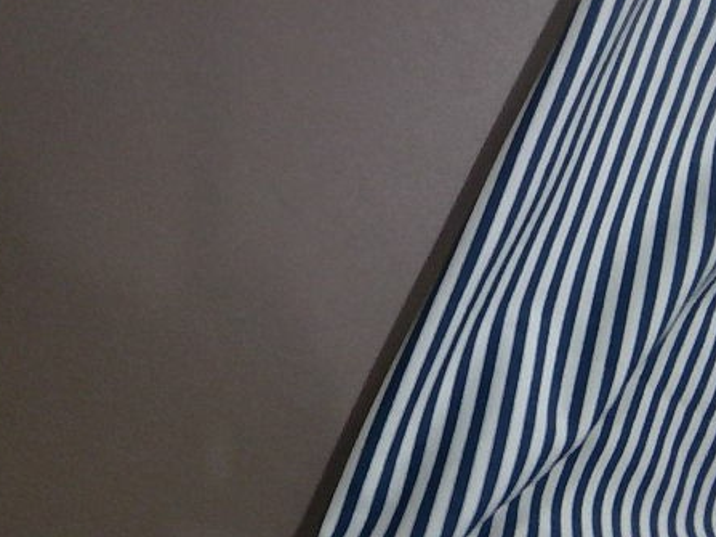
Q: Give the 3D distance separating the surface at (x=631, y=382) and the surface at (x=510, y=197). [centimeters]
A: 6.2 cm
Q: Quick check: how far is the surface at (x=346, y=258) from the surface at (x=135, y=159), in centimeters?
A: 5.6 cm
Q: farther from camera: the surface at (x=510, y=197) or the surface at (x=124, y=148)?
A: the surface at (x=510, y=197)
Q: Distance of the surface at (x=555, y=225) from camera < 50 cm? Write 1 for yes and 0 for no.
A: 1
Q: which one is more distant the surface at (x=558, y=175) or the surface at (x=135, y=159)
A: the surface at (x=558, y=175)
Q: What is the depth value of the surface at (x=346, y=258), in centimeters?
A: 18.7 cm
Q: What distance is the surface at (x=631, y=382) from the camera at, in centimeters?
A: 21.2 cm
